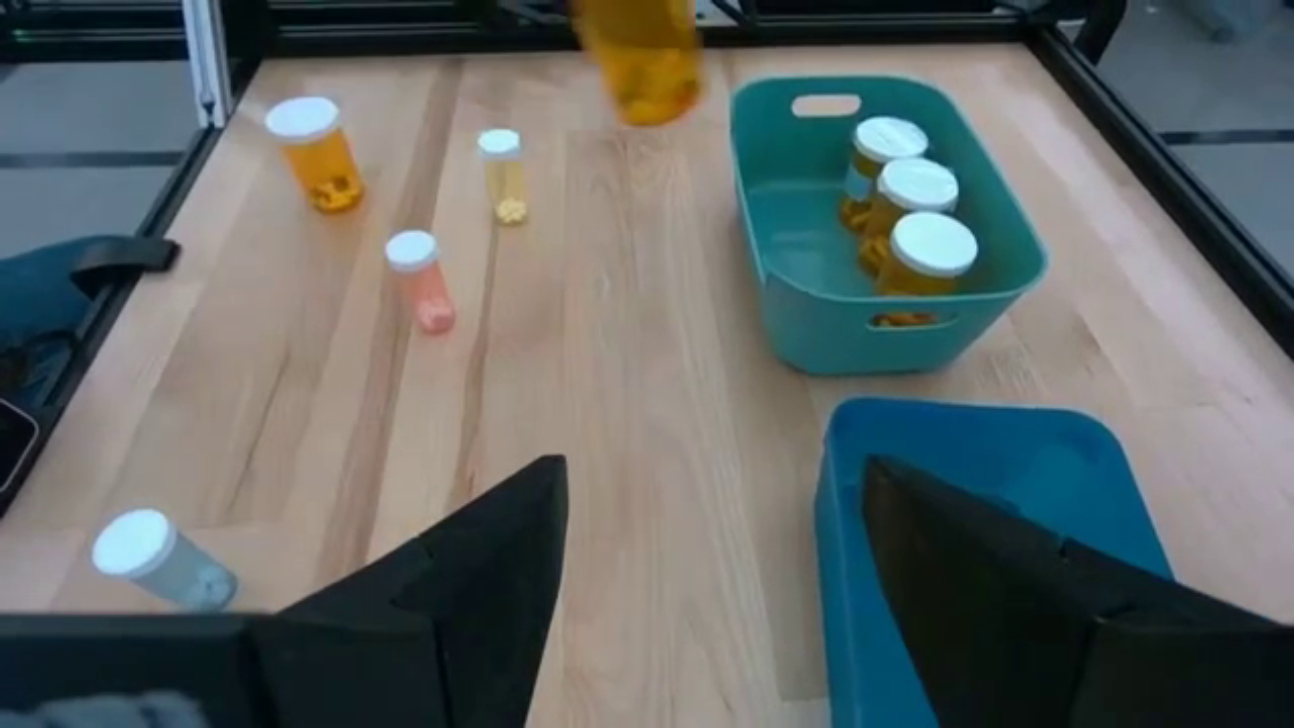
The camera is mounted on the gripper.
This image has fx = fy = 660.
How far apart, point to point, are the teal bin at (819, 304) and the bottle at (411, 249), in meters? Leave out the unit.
0.217
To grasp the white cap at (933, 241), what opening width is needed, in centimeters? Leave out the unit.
4.5
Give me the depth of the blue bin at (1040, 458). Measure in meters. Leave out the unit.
0.308
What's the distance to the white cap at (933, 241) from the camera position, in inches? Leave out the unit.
13.8
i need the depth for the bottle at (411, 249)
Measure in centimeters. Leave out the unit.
35.3
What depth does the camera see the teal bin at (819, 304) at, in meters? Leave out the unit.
0.322
